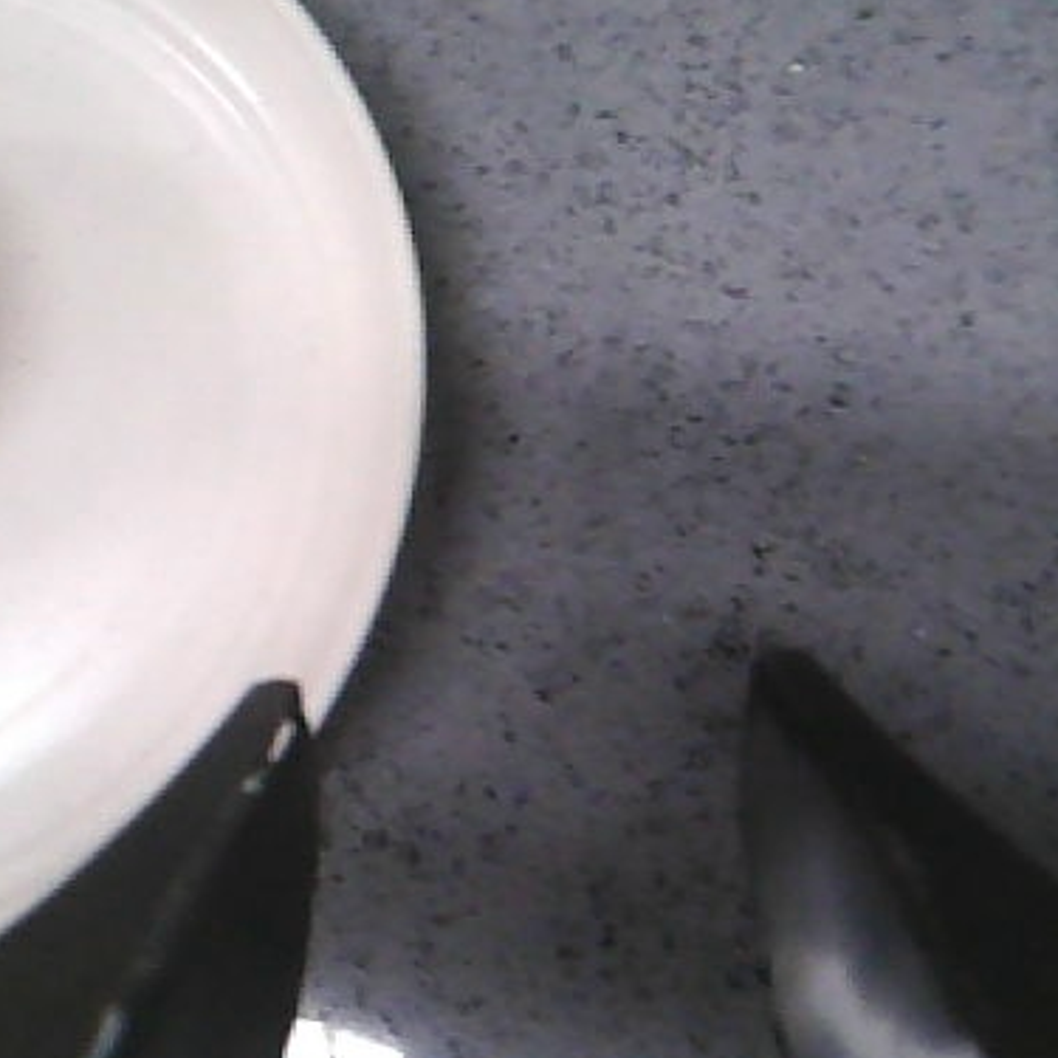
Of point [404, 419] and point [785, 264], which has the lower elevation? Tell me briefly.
It's point [785, 264].
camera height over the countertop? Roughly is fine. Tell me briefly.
It's 23 cm up.
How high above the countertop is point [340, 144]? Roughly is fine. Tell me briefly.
It's 2 cm up.
